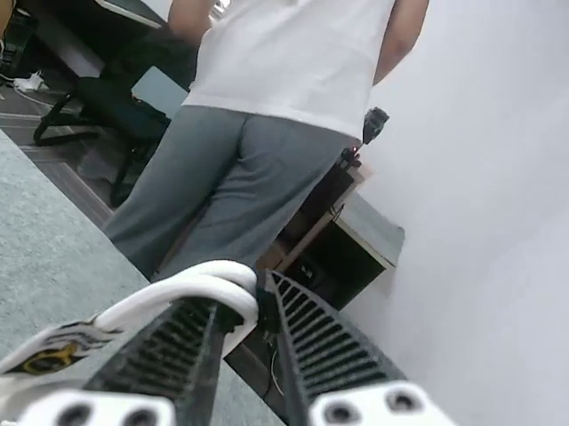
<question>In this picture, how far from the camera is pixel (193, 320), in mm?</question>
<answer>106 mm.</answer>
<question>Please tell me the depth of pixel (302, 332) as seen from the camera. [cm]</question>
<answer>10 cm.</answer>
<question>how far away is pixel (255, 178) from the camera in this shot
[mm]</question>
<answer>873 mm.</answer>
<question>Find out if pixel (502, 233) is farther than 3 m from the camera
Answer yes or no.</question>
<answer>No.</answer>
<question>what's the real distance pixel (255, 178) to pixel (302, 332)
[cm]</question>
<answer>78 cm.</answer>
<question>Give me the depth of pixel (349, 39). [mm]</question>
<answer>804 mm.</answer>
